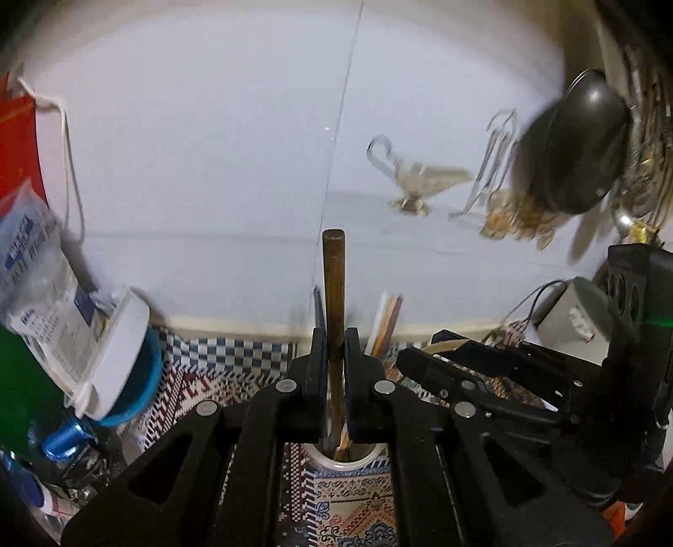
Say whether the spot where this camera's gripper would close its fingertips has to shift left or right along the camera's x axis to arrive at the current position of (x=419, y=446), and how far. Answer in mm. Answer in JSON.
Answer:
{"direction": "right", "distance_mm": 22}

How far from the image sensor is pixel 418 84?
18.8cm

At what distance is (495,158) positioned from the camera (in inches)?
9.52

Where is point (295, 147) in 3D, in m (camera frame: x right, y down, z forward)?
(-0.039, -0.116, 0.221)

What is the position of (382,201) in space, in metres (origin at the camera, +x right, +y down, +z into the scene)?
(0.048, -0.075, 0.269)

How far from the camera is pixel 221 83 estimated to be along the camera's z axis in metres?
0.17

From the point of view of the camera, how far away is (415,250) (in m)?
0.32

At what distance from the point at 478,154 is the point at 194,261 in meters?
0.36

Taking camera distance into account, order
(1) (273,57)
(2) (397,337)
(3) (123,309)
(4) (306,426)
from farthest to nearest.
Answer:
(2) (397,337)
(3) (123,309)
(1) (273,57)
(4) (306,426)

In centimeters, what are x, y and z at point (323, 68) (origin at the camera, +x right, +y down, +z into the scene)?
(-1.2, -17.6, 17.4)

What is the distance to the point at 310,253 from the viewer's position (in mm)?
302

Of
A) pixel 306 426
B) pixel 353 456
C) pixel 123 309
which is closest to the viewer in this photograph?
pixel 306 426

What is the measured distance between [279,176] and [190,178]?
3.72 inches

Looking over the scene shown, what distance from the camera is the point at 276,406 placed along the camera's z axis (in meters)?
0.07

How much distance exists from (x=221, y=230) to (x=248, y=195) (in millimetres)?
54

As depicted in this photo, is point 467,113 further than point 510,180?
No

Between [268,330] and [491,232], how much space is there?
14.00 inches

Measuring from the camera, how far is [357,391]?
0.08 meters

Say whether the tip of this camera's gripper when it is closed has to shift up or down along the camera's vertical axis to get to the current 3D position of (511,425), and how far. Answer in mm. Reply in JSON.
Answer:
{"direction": "down", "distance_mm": 21}

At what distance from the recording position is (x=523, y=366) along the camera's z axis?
0.12 meters

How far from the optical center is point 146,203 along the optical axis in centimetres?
22.6

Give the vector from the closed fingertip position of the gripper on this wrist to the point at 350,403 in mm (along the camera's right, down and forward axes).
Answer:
(4, 8, -54)

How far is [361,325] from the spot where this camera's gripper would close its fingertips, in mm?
277

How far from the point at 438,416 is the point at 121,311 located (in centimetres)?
28.8

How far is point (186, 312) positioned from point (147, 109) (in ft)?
0.94

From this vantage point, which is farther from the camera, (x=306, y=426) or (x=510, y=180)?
(x=510, y=180)

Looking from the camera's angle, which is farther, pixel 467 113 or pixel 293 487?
pixel 293 487
